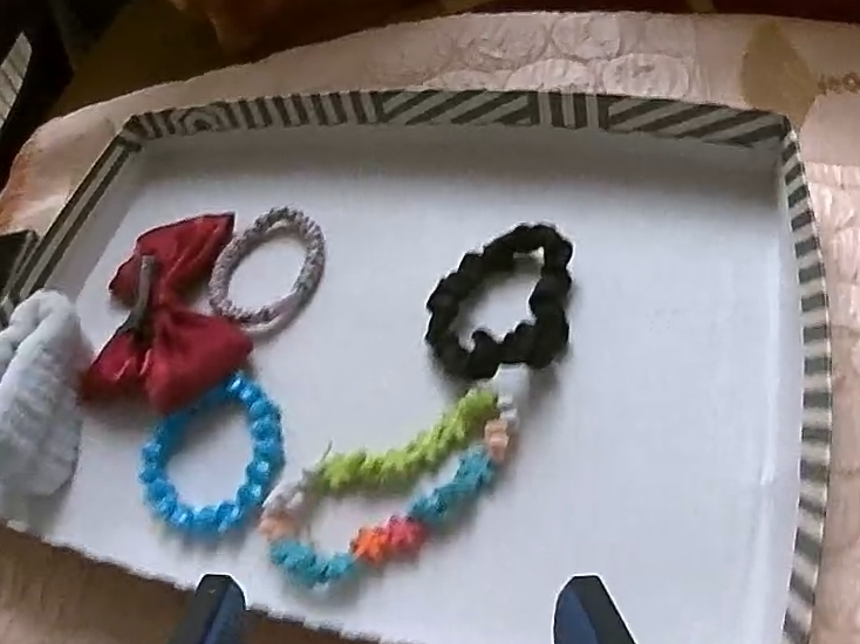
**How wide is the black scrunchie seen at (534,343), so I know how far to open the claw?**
50 mm

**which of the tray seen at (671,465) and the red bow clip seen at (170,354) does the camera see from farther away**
the red bow clip

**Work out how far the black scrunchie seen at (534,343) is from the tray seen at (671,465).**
62 mm

